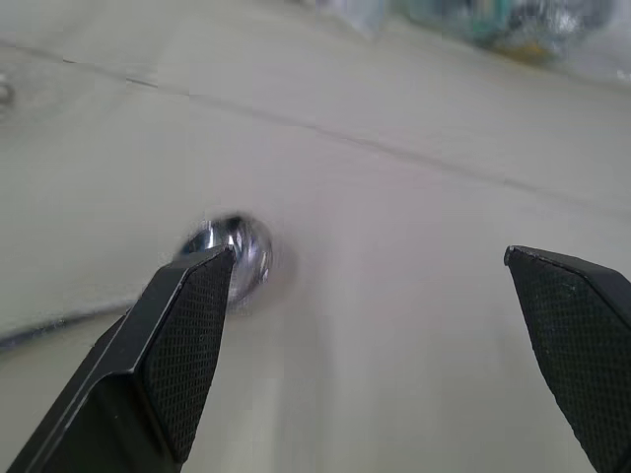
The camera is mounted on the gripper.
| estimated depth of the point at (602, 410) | 67 mm |
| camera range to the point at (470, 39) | 392 mm |
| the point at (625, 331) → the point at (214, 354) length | 77 mm |
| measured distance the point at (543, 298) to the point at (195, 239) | 123 mm |
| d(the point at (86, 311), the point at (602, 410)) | 149 mm |
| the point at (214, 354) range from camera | 85 mm |
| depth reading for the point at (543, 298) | 86 mm |
